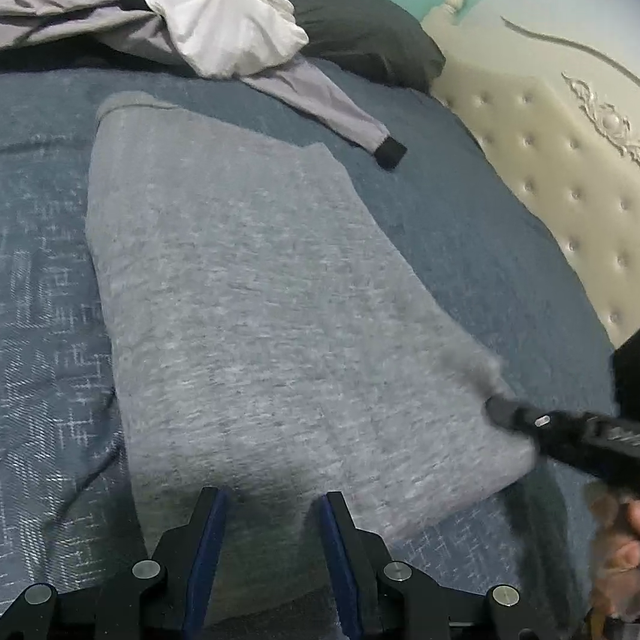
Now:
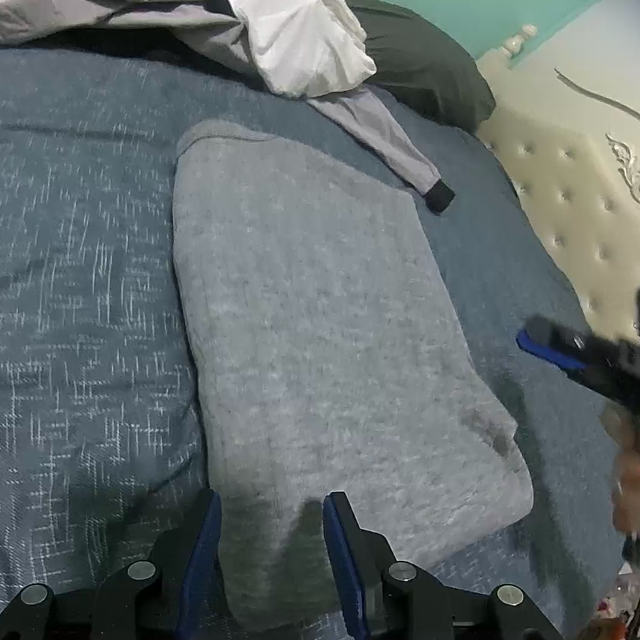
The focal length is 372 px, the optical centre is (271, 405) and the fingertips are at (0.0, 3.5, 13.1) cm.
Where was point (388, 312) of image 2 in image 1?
[323, 258]
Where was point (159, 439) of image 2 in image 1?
[83, 431]
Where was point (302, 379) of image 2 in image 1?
[208, 342]
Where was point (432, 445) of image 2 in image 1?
[388, 403]
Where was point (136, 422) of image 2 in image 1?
[59, 417]
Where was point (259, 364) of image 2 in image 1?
[156, 336]
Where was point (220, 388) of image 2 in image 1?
[121, 369]
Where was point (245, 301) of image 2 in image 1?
[143, 265]
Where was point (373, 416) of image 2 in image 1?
[305, 374]
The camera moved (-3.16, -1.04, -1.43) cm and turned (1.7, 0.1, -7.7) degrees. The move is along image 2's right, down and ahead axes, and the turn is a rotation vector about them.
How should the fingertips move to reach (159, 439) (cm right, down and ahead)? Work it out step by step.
In image 1: (83, 431)
Lens distortion: too large to triangulate
Depth: about 15.5 cm
Right of the camera: about -4.8 cm
Down from the camera: about 1.5 cm
From the fingertips = (right, down, depth) - fingertips = (-4.8, 1.5, 15.5) - (0.0, 3.5, 13.1) = (-4.8, -2.0, 2.4) cm
Is that point where the fingertips would close? no
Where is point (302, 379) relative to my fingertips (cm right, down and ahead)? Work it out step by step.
In image 1: (208, 342)
Lens distortion: small
Without the rotation = (208, 342) rotated by (-1.7, -0.1, 7.7) degrees = (216, 345)
Shift in x = 216 - 302 = -86 px
Pixels from centre = 216 - 271 = -55 px
Depth = (focal length * move right - pixels from centre * move ahead) / shift = (372 * (-3.16) - (-55) * (-1.43)) / (-86) = (-1175.52 - 78.65) / (-86) = -1254.17 / (-86) = 14.6 cm
Right of the camera = (x - centre x) * depth / focal length = (302 - 271) * 14.6 / 372 = 1.2 cm
Down from the camera = (y - centre y) * depth / focal length = (379 - 405) * 14.6 / 372 = -1.0 cm
From the fingertips = (right, down, depth) - fingertips = (1.2, -1.0, 14.6) - (0.0, 3.5, 13.1) = (1.2, -4.5, 1.5) cm
Is that point where the fingertips would close? no
